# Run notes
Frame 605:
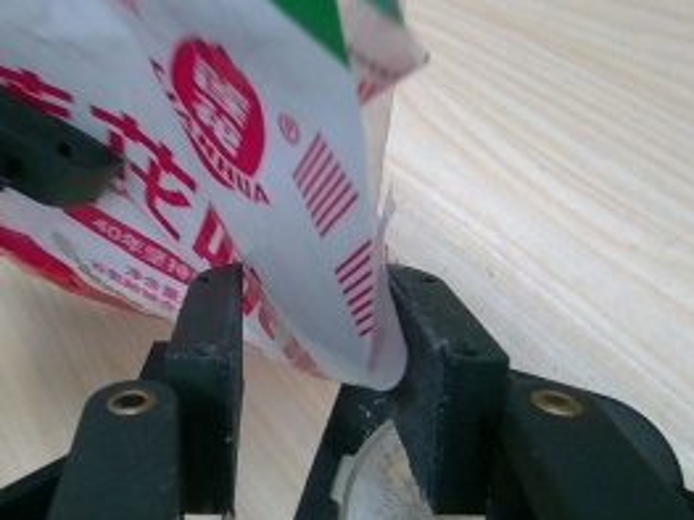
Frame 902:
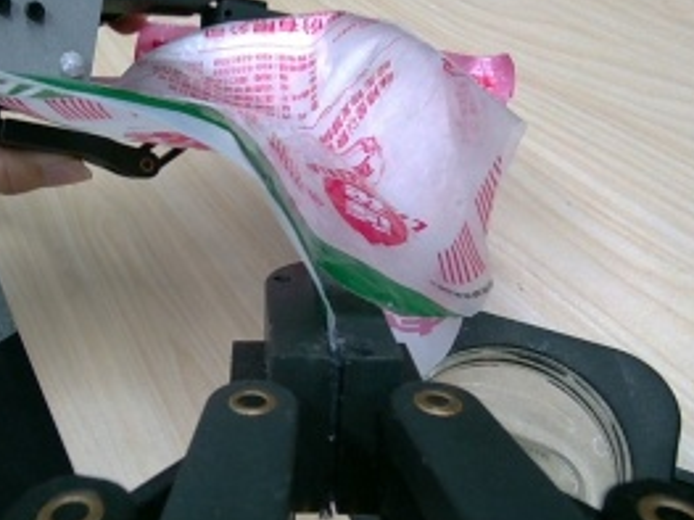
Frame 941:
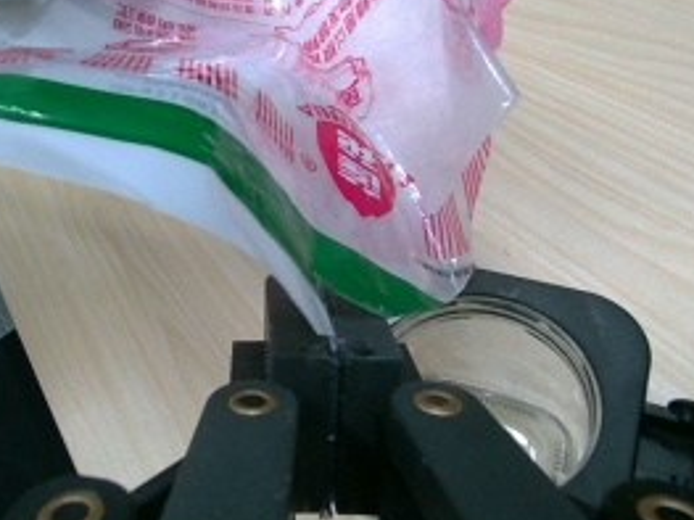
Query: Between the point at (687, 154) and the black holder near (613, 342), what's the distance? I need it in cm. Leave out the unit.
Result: 17.8
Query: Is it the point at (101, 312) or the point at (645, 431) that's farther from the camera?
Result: point at (101, 312)
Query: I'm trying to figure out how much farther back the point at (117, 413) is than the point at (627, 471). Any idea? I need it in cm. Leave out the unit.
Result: 11.3
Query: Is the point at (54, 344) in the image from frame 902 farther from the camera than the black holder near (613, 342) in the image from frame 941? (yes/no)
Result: Yes
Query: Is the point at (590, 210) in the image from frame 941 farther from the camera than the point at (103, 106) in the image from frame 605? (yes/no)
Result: Yes
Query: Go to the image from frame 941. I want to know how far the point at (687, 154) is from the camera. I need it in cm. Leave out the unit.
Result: 29.4
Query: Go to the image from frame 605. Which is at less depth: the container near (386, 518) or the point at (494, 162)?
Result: container near (386, 518)
